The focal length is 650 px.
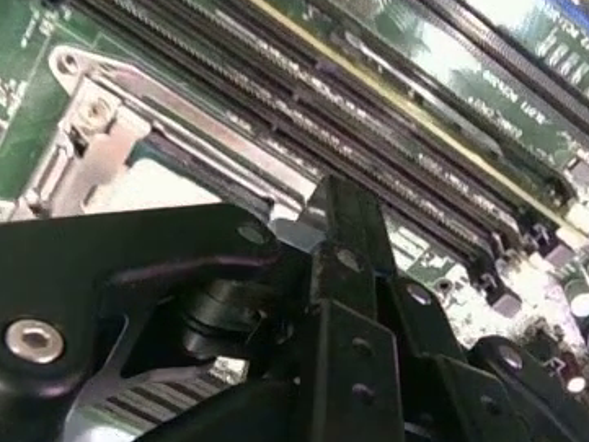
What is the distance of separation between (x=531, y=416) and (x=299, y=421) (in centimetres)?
4.9

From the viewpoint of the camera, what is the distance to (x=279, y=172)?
0.607 feet

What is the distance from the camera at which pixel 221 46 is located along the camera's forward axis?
0.166m

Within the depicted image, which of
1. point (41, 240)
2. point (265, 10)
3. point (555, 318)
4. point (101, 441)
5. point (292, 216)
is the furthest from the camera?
point (101, 441)

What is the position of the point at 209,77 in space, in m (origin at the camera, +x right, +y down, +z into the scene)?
(-0.022, -0.037, 0.169)

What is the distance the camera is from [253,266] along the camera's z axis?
0.359 ft

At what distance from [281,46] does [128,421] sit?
0.155m

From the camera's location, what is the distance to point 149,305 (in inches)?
3.91

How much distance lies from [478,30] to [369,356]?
94 mm

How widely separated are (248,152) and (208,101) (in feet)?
0.058

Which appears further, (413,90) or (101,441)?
(101,441)

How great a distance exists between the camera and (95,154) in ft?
0.589

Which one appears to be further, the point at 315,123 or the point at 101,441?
the point at 101,441

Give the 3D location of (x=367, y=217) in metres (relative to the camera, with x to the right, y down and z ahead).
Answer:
(0.017, -0.001, 0.149)

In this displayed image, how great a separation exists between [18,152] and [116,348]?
4.43 inches

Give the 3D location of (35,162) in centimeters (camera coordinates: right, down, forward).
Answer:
(-7.6, -1.7, 19.0)

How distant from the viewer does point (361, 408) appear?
0.081m

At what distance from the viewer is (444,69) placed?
6.64 inches

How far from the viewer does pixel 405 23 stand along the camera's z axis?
164mm

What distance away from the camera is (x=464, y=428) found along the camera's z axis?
0.287 feet

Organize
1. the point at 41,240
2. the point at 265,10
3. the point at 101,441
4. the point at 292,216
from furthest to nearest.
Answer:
the point at 101,441 > the point at 292,216 > the point at 265,10 > the point at 41,240

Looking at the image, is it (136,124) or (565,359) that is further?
(565,359)

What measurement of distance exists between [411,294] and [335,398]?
0.051m
